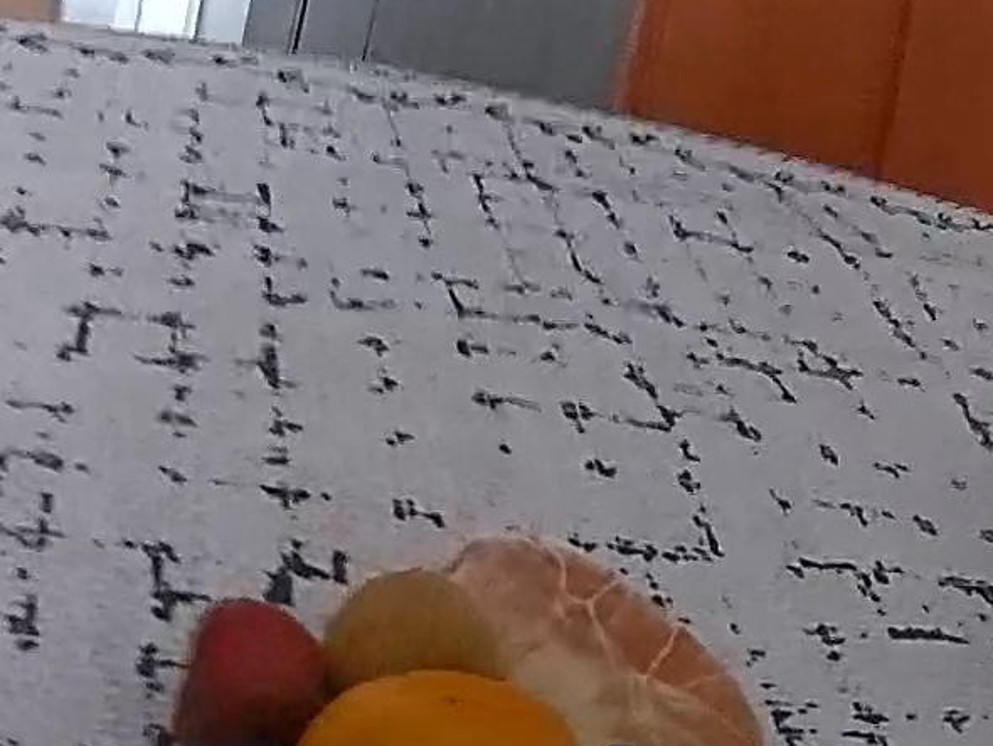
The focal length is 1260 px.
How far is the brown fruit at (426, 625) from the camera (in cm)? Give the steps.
Real size ≈ 2.5 cm
Opposite edges: (324, 633), (488, 621)
Apparent size = √((488 − 324)² + (633 − 621)²) = 164 px
Depth = focal length × real size / apparent size = 1260 × 2.5 / 164 = 19.2 cm
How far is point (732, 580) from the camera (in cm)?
25.1
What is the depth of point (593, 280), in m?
0.345
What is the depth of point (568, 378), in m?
0.292
